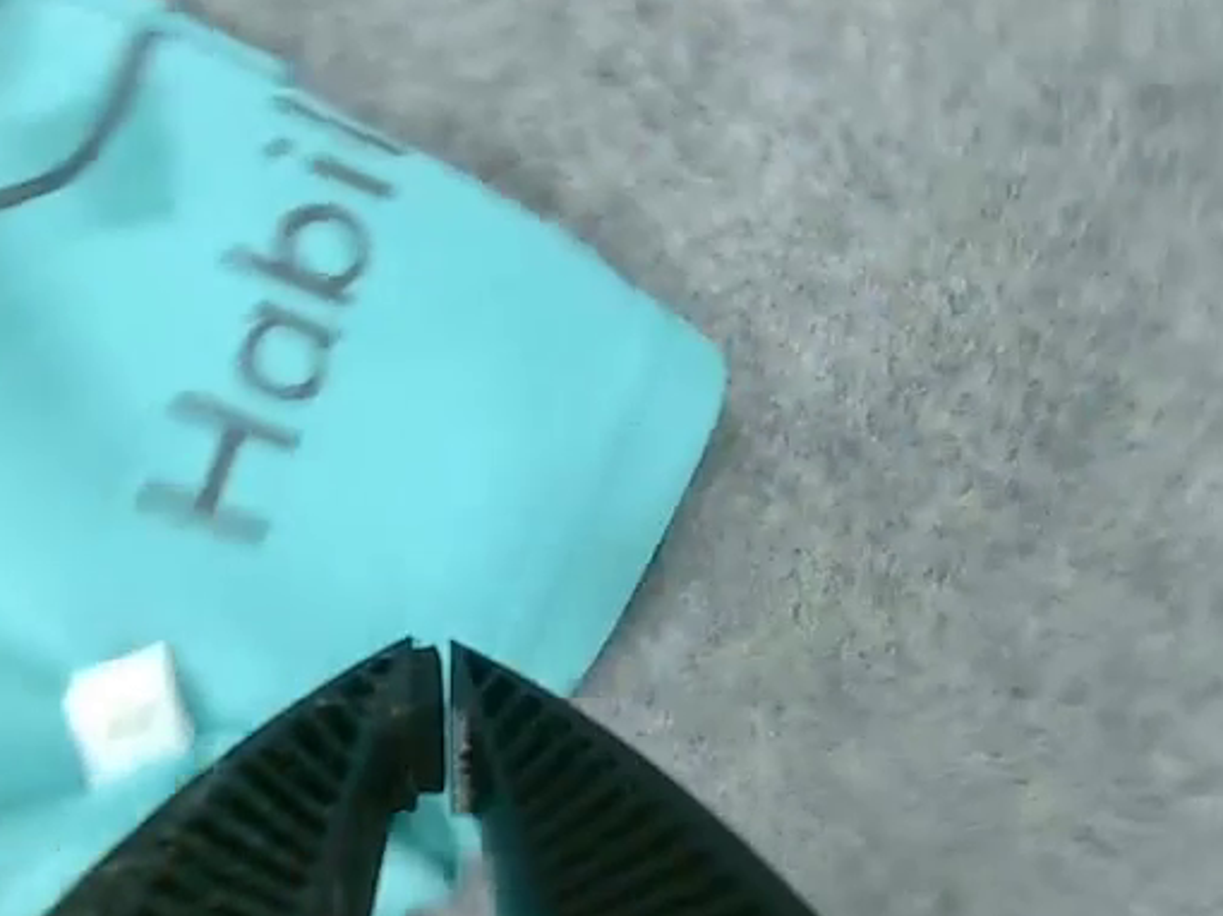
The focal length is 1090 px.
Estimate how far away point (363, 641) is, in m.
0.164
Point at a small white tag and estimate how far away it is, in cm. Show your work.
Location: (123, 706)
Opposite edges: (73, 733), (179, 695)
Span in pixels = sqrt((179 - 73)^2 + (733 - 695)^2) = 113 px
Real span ≈ 1.6 cm
Distance = focal length * real span / span in pixels = 1090 * 1.6 / 113 = 15.4 cm
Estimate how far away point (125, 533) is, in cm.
15.8
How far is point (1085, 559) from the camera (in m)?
0.203
